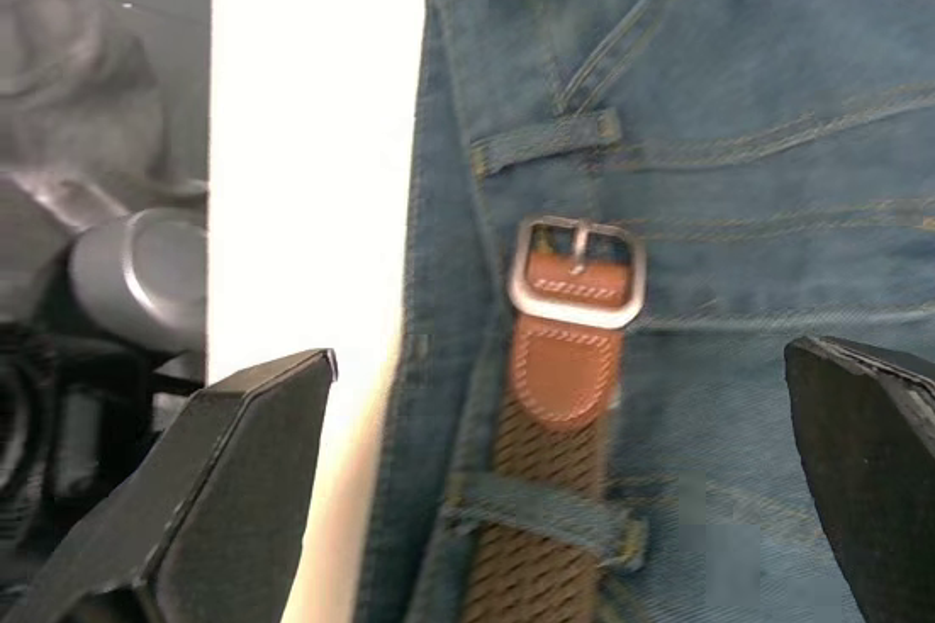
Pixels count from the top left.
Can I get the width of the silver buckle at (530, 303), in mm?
approx. 38 millimetres
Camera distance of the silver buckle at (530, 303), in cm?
approx. 18.9 centimetres
